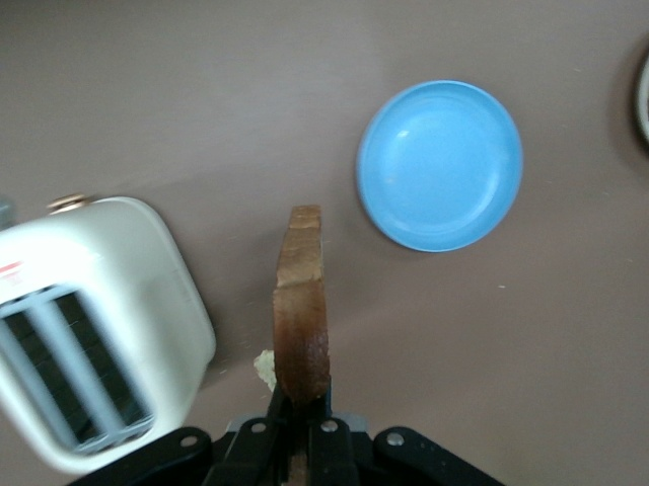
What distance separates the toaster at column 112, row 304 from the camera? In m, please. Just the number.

0.309

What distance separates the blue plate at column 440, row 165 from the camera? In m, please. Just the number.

0.477

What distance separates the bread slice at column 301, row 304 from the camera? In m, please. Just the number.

0.140

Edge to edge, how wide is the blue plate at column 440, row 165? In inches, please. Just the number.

8.0

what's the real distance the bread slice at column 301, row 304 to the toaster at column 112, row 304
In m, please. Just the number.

0.236

